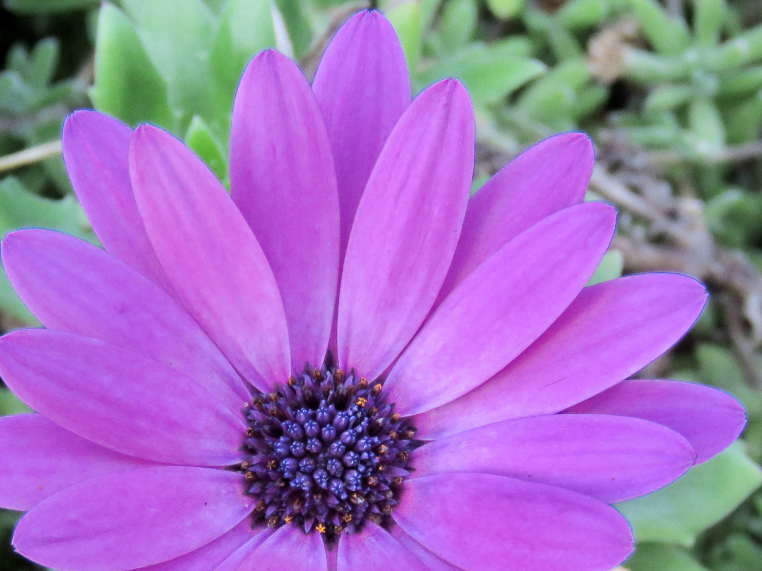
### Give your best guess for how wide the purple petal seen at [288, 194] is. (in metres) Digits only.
0.008

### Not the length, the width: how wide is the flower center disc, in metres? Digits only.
0.015

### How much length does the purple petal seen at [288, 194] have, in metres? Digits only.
0.024

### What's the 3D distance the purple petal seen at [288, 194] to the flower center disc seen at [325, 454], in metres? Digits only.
0.026

